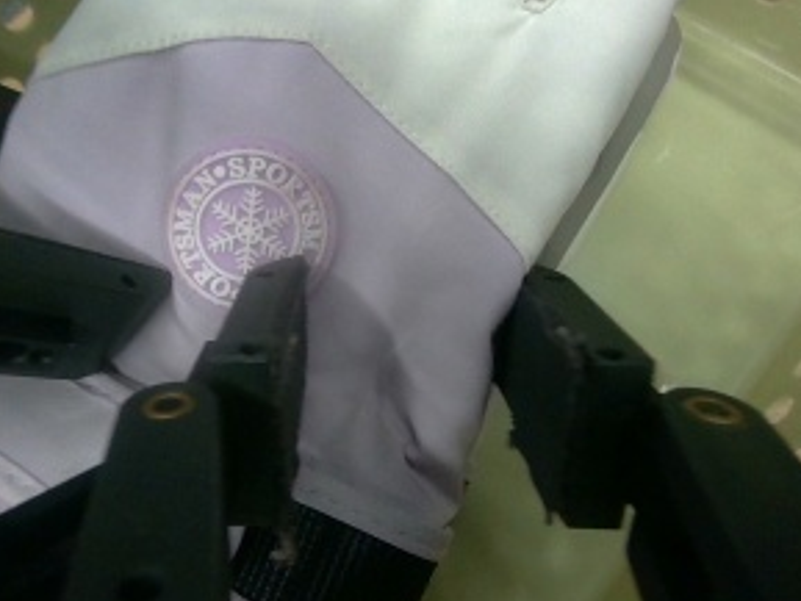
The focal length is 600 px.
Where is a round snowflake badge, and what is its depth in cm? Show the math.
Position in the image: (250, 228)
Edge pixels: (169, 250), (315, 189)
Apparent size = √((315 - 169)² + (250 - 189)²) = 158 px
Actual size ≈ 2.4 cm
Distance = focal length · actual size / apparent size = 600 · 2.4 / 158 = 9.1 cm
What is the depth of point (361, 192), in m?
0.09
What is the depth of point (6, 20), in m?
0.15
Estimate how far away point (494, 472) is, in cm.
15.1
